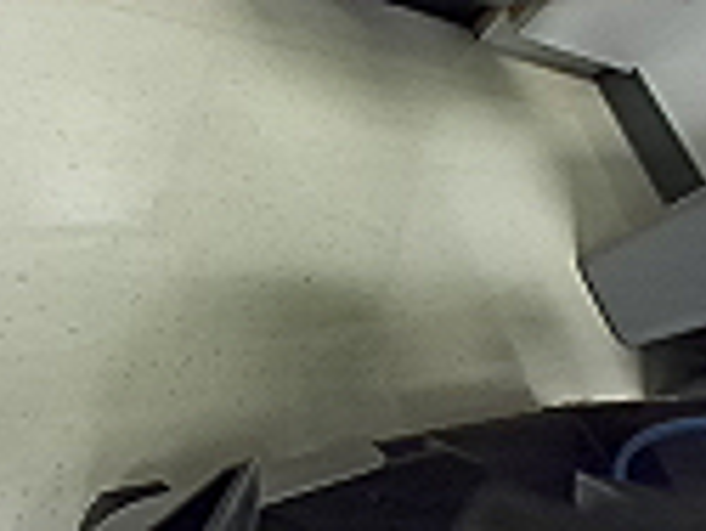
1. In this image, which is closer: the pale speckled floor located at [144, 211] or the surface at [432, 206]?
pale speckled floor located at [144, 211]
